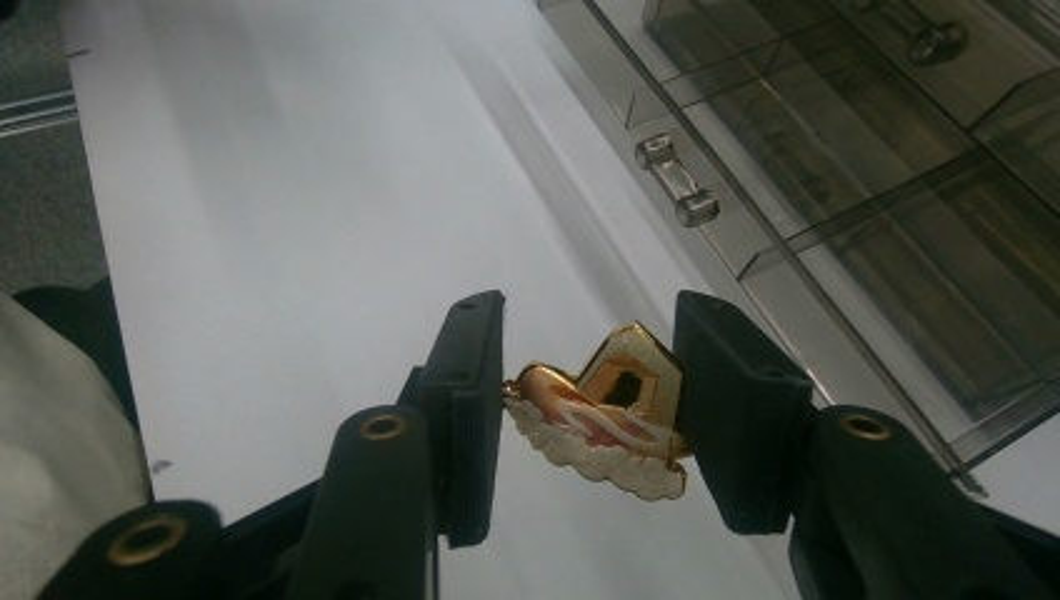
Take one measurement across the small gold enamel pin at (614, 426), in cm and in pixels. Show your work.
Actual size ≈ 2.3 cm
Edges: (545, 455), (679, 399)
Size in the image = √((679 − 545)² + (455 − 399)²) = 145 px
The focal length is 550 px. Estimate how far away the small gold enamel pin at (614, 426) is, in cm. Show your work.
Depth = focal length × actual size ÷ size in the image = 550 × 2.3 ÷ 145 = 8.7 cm
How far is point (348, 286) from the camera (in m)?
0.20
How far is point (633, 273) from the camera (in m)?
0.21
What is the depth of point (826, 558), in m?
0.06
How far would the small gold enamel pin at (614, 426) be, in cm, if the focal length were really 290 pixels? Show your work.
Depth = focal length × actual size ÷ size in the image = 290 × 2.3 ÷ 145 = 4.6 cm
